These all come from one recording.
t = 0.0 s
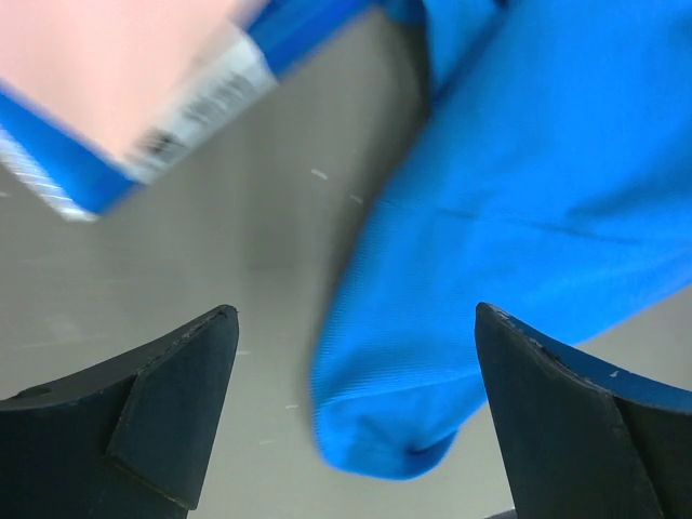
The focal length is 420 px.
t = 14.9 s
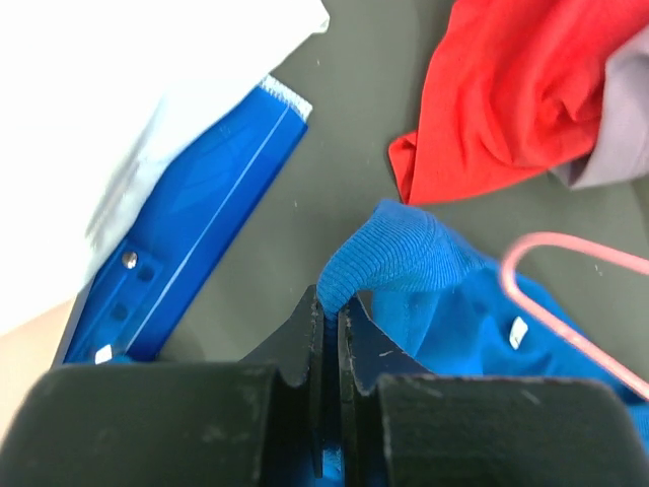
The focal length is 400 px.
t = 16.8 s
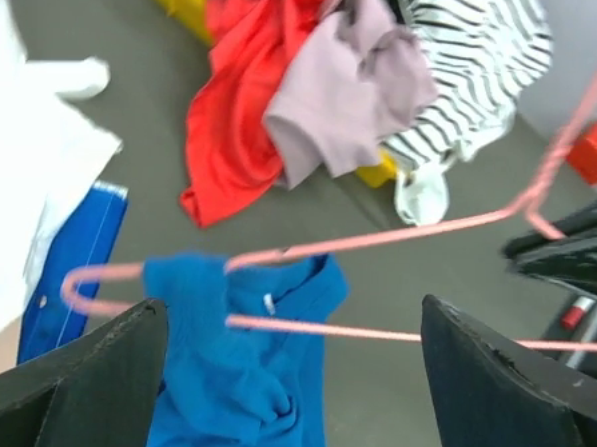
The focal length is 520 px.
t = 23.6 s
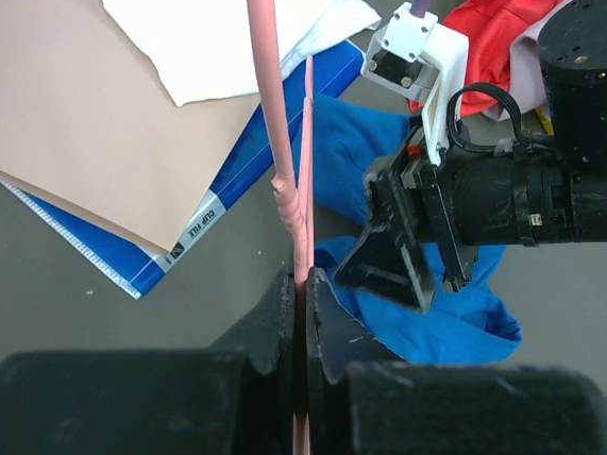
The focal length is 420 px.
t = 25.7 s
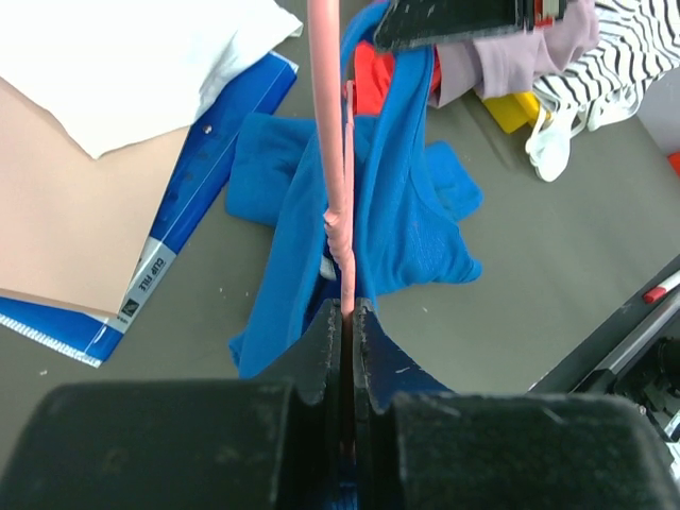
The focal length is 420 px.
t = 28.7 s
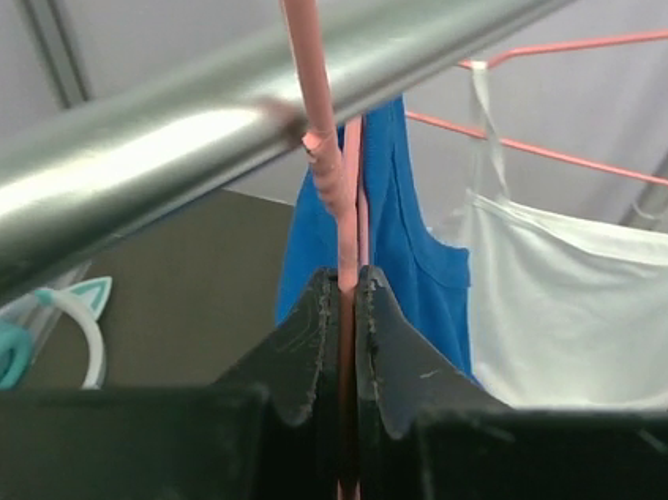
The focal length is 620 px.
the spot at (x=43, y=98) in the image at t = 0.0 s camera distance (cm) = 12.6
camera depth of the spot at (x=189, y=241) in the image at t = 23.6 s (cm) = 32.4
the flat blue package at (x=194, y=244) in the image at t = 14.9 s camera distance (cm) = 20.6
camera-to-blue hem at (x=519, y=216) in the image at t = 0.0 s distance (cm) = 20.1
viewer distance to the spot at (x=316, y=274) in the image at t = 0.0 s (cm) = 20.7
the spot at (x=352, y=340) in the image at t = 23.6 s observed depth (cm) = 8.4
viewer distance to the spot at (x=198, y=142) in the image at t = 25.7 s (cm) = 35.6
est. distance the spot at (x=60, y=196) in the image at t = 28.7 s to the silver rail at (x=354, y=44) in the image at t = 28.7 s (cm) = 4.9
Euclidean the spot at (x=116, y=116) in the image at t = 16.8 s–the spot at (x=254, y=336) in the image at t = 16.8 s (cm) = 26.0
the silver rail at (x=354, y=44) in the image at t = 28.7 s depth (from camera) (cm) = 9.6
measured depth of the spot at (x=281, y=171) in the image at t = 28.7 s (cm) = 72.2
